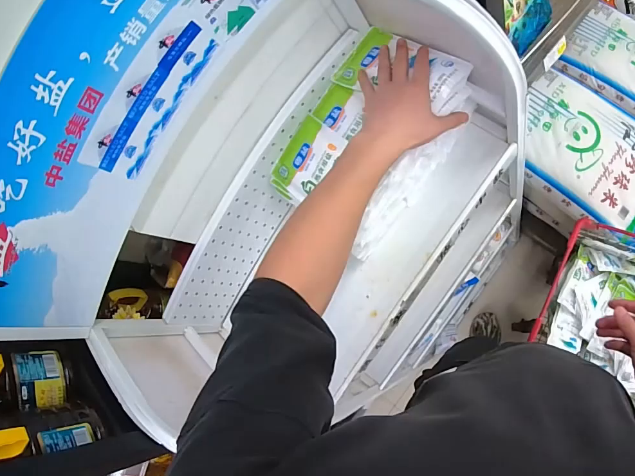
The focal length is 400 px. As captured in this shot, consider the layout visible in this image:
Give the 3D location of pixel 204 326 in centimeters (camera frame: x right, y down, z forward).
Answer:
(-21.5, 15.2, 69.8)

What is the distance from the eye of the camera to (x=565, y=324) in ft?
2.666

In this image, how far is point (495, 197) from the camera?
0.850 meters

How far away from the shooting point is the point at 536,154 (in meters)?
0.907

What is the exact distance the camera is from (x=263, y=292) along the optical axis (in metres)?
0.419

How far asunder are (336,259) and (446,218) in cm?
25.2

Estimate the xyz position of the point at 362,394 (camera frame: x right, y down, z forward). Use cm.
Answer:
(9.2, 35.5, 85.4)

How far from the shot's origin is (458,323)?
141.8 cm

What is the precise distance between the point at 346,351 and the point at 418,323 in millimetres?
333

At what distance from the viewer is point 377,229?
58.0 centimetres

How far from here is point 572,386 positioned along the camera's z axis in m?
0.314

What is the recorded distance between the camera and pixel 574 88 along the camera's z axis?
880 mm

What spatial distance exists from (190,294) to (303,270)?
1.051ft

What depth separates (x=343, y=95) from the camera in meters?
0.590

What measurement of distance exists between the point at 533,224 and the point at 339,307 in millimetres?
1016

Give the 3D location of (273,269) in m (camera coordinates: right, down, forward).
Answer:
(-0.048, 0.032, 0.423)

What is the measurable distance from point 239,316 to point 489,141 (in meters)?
0.463

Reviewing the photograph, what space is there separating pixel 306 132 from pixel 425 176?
0.197 metres
